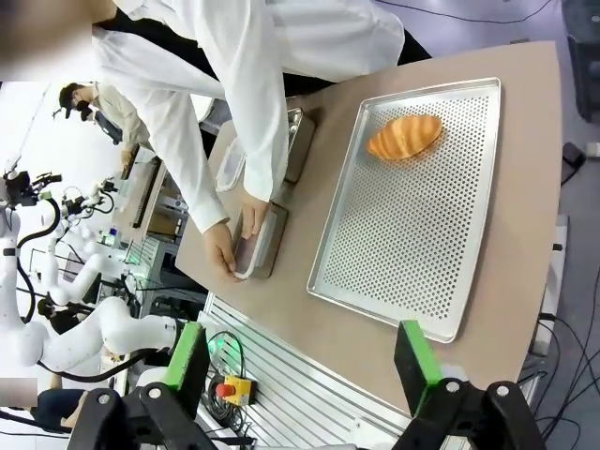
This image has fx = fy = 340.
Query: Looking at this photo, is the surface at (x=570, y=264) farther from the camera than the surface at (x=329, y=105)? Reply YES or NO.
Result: YES.
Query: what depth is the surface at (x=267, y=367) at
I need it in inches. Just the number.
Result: 34.8
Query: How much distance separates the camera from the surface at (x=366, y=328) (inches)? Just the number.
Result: 20.4
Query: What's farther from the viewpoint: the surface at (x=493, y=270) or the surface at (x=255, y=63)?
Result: surface at (x=255, y=63)
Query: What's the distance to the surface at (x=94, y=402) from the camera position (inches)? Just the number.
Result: 3.1
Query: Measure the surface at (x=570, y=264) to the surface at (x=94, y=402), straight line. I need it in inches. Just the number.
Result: 59.1
